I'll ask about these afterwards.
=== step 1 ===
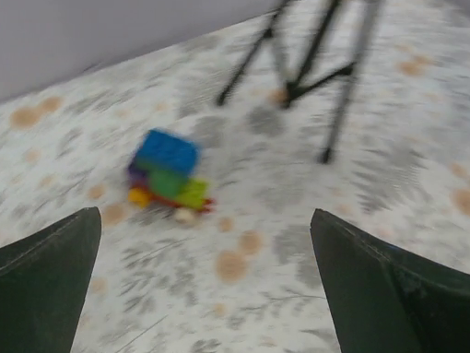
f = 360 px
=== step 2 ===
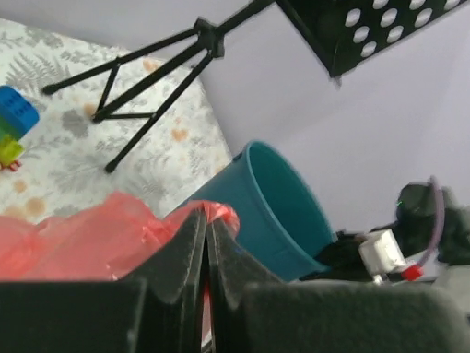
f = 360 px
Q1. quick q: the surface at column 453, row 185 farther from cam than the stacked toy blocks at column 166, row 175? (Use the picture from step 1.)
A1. yes

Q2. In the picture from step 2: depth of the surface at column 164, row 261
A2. About 0.089 m.

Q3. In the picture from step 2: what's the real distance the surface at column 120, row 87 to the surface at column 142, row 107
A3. Roughly 0.068 m.

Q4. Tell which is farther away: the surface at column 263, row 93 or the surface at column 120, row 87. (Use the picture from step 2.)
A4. The surface at column 263, row 93 is the farther one.

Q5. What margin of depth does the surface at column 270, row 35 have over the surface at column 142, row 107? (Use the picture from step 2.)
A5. 0.236 m farther.

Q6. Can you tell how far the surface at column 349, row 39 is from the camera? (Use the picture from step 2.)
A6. 0.571 m.

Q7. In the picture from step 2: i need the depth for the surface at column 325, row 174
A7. Maybe 1.075 m.

